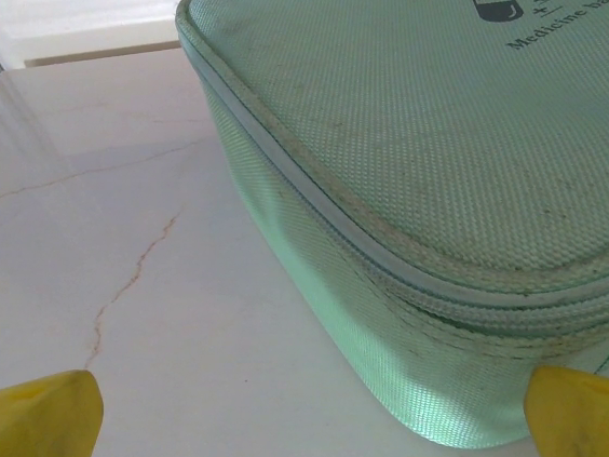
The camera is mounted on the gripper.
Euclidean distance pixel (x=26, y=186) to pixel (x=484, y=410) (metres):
0.292
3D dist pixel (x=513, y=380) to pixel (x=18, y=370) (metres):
0.198
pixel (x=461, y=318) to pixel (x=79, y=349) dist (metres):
0.171
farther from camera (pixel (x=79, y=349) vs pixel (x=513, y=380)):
pixel (x=79, y=349)
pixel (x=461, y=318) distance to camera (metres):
0.090
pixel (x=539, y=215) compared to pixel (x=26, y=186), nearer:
pixel (x=539, y=215)
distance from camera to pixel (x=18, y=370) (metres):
0.186
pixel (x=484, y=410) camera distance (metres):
0.118
